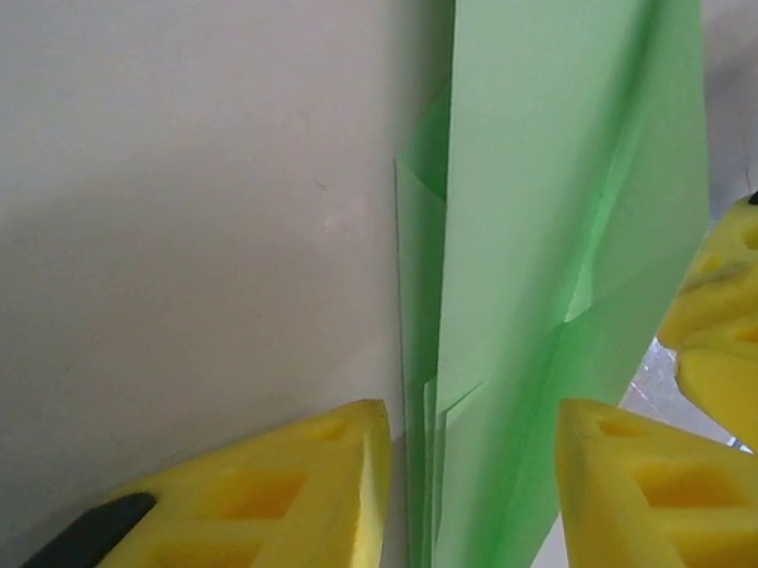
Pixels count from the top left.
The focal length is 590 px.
[request] In the gripper frame, where vertically is the paper plane seen at column 552, row 149 compared with the gripper's line of pointing?
1. down 2.9 cm
2. up 2.9 cm
[reply] 2
[request] Give me the depth of the paper plane seen at column 552, row 149.
1. 12.6 cm
2. 8.0 cm
3. 31.2 cm
4. 19.9 cm
[reply] 1
[request] what's the side-to-side gap from the fingers to the paper plane seen at column 552, row 149
[reply] right 1.7 cm
